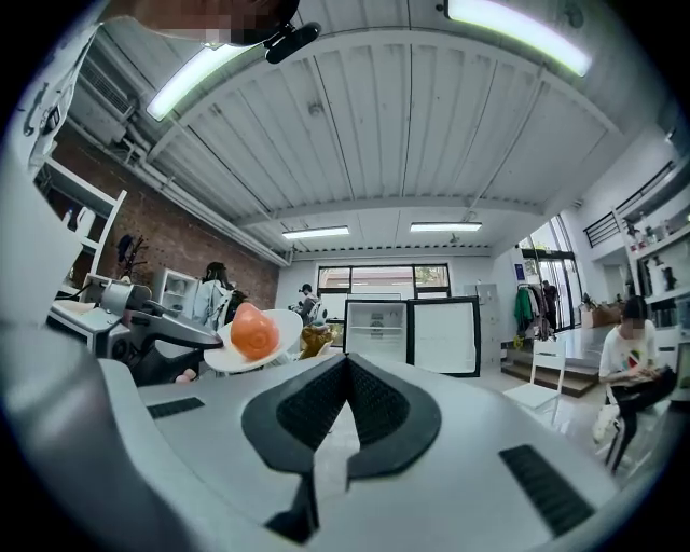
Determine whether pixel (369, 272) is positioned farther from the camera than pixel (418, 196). Yep.
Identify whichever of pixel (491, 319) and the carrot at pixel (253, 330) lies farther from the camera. Pixel (491, 319).
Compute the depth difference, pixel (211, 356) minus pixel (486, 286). -3.08 meters.
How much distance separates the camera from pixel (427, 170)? 1.74 meters.
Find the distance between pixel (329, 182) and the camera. 2.05 meters.
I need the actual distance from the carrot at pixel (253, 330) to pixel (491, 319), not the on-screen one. 4.45 meters.
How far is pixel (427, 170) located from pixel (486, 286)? 3.24 meters.
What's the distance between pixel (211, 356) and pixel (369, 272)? 4.20 meters.
